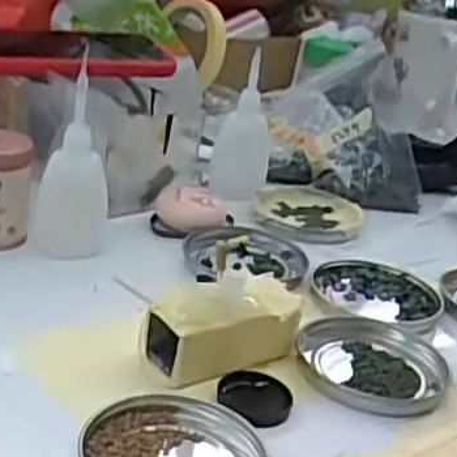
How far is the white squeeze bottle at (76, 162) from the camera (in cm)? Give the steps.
Opposite edges: (88, 44), (58, 259)
Actual size ≈ 13.5 cm
Size in pixels = √((88 − 58)² + (259 − 44)²) = 217 px
Focal length ≈ 840 px
Distance from the camera = focal length × actual size ÷ size in pixels = 840 × 13.5 ÷ 217 = 52.3 cm
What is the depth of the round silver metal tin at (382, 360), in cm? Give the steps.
Opposite edges: (296, 342), (449, 387)
Actual size ≈ 8.4 cm
Size in pixels = √((449 − 296)² + (387 − 342)²) = 159 px
Distance from the camera = focal length × actual size ÷ size in pixels = 840 × 8.4 ÷ 159 = 44.4 cm
